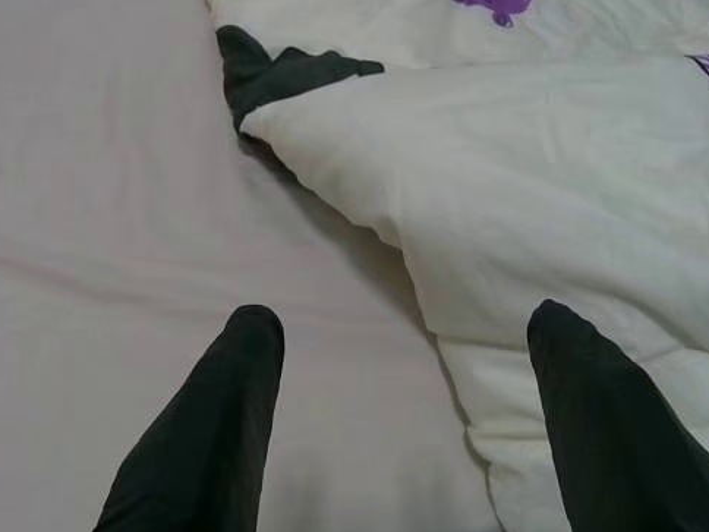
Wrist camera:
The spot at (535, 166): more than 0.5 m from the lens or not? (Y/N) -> N
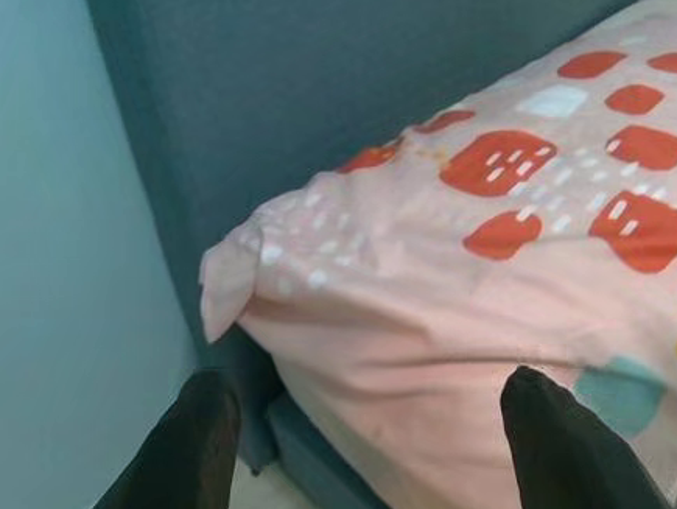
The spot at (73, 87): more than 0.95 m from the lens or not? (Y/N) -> N
